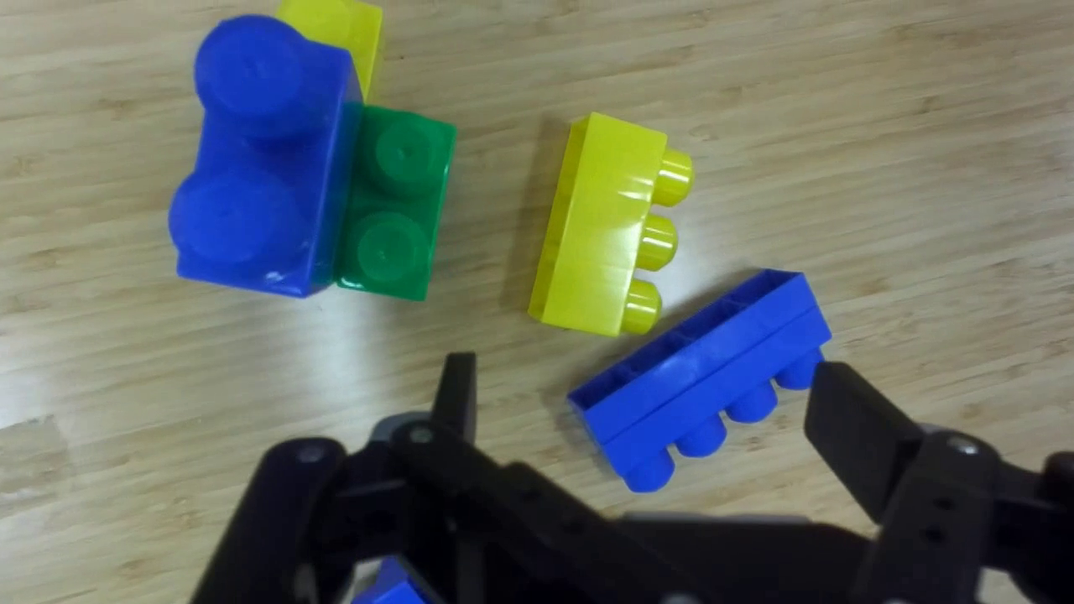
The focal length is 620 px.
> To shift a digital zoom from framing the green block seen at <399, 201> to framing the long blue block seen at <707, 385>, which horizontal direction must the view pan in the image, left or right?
Right.
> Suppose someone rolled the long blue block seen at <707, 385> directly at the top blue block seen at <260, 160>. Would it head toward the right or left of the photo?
Left.
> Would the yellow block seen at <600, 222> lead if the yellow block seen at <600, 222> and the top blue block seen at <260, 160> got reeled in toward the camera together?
No.
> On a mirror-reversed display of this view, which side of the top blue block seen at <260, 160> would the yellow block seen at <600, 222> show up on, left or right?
Left.
